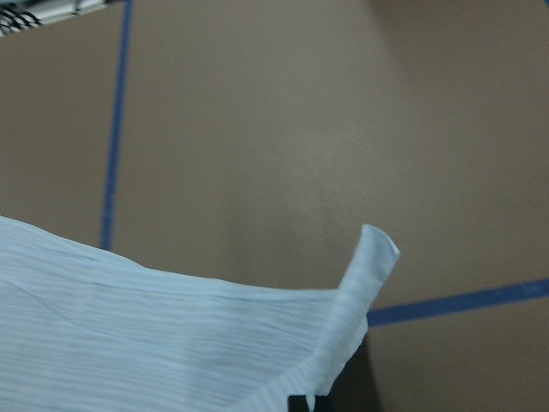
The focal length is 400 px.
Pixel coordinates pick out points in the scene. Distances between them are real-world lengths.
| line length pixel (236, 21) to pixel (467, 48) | 22.2 cm |
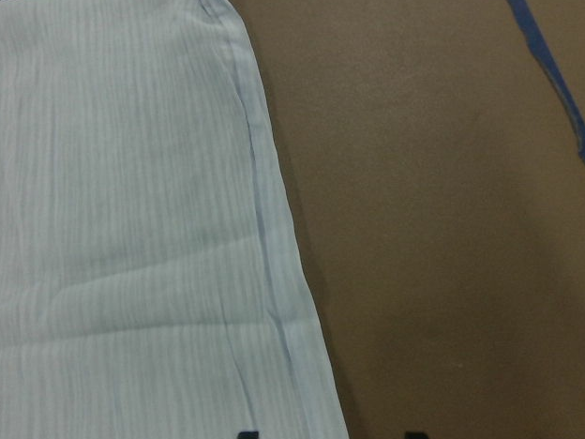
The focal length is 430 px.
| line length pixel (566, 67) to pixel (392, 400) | 19.3 cm |
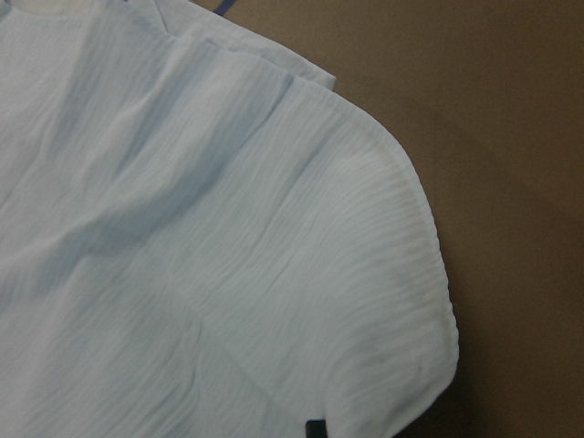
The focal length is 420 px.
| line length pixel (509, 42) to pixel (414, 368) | 21.4 cm |
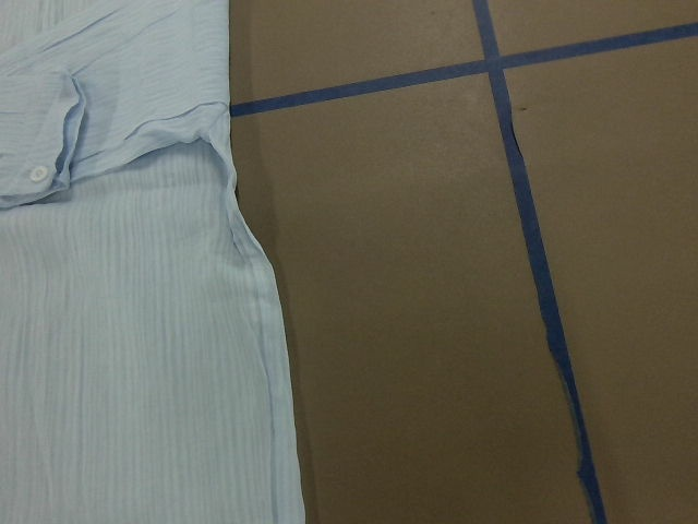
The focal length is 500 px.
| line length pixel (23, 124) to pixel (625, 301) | 42.7 cm |
